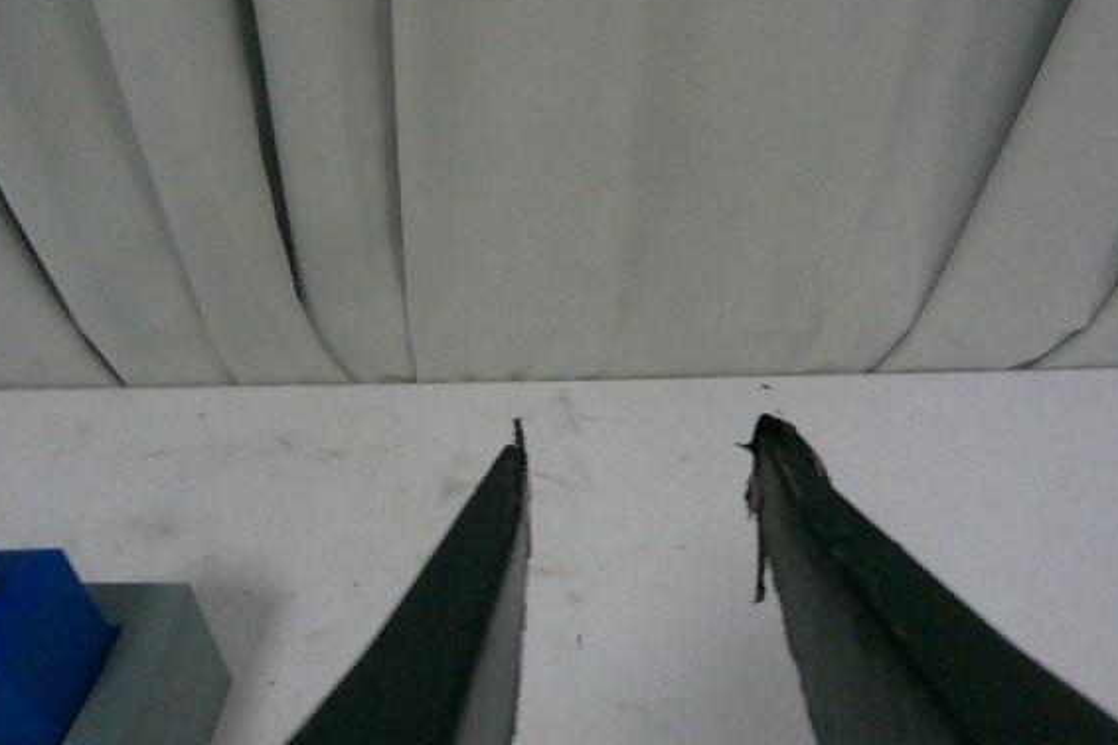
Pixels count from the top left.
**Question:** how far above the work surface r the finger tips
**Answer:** 31.3 cm.

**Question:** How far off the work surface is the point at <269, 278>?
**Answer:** 12.2 cm.

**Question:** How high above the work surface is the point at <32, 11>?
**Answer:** 28.4 cm.

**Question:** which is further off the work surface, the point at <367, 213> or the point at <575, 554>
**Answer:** The point at <367, 213>.

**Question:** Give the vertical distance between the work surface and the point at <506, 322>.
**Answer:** 6.9 cm.

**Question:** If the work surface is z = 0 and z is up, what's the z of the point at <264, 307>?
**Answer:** 9.4 cm.

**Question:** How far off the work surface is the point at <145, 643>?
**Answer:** 8.5 cm.

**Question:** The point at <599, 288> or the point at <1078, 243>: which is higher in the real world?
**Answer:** The point at <1078, 243>.

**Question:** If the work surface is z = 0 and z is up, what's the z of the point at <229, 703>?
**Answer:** 0.0 cm.

